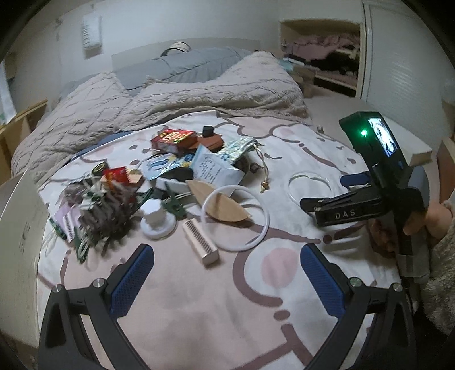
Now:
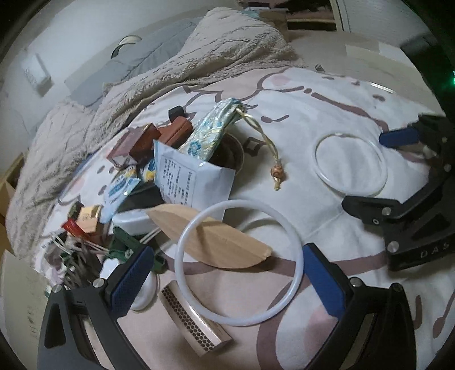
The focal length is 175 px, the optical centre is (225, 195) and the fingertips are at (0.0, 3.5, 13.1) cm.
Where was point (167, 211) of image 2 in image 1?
[202, 182]
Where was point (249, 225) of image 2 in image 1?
[242, 205]
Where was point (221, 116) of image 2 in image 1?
[245, 145]
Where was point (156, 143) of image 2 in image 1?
[201, 145]
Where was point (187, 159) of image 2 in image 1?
[220, 161]
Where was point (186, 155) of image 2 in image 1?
[220, 158]
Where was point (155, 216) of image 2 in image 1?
[192, 183]
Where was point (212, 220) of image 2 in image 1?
[225, 194]
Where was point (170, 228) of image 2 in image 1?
[200, 192]
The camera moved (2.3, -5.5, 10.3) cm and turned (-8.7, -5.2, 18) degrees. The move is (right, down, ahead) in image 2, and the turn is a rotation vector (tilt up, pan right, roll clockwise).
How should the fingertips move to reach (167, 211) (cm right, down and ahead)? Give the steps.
Same point in image 1: (202, 182)
Lens distortion: small
Corrected for the turn = (202, 182) rotated by (8.7, 5.2, -18) degrees = (210, 161)
Parallax in y = 161 − 211 = -50 px
Pixels from centre = 161 − 195 = -34 px
Depth = (focal length × move down − pixels from centre × move ahead) / parallax = (175 × (-5.5) − (-34) × 10.3) / (-50) = (-962.5 − (-350.2)) / (-50) = -612.3 / (-50) = 12.2 cm
Right of the camera ≈ -4.2 cm
Down from the camera ≈ 1.2 cm
Offset = (right, down, depth) − fingertips = (-4.2, 1.2, 12.2) − (0.0, 3.5, 13.1) = (-4.2, -2.3, -0.9) cm
Between the fingers? no
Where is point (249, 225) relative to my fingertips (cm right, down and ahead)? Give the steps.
Same point in image 1: (242, 205)
Lens distortion: small
Corrected for the turn = (242, 205) rotated by (8.7, 5.2, -18) degrees = (256, 170)
Parallax in y = 170 − 225 = -55 px
Pixels from centre = 170 − 195 = -25 px
Depth = (focal length × move down − pixels from centre × move ahead) / parallax = (175 × (-5.5) − (-25) × 10.3) / (-55) = (-962.5 − (-257.5)) / (-55) = -705 / (-55) = 12.8 cm
Right of the camera = (x − centre x) × depth / focal length = (249 − 225) × 12.8 / 175 = 1.8 cm
Down from the camera = (y − centre y) × depth / focal length = (225 − 195) × 12.8 / 175 = 2.2 cm
Offset = (right, down, depth) − fingertips = (1.8, 2.2, 12.8) − (0.0, 3.5, 13.1) = (1.8, -1.3, -0.3) cm
Between the fingers? maybe
